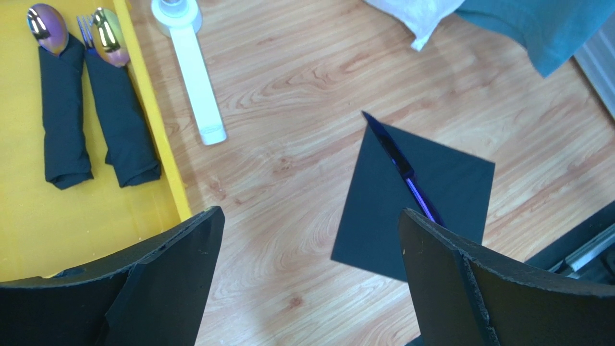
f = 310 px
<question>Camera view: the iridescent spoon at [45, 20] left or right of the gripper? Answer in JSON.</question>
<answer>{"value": "left"}</answer>
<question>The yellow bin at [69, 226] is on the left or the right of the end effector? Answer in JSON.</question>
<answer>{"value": "left"}</answer>
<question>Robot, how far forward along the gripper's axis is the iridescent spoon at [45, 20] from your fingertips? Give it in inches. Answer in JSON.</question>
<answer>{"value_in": 11.6}</answer>
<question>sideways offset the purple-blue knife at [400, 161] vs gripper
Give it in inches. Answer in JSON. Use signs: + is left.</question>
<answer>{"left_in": -4.8}</answer>
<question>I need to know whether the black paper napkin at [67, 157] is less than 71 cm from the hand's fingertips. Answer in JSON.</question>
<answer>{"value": true}</answer>
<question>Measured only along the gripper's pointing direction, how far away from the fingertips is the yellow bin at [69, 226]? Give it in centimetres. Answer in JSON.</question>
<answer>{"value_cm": 10.0}</answer>
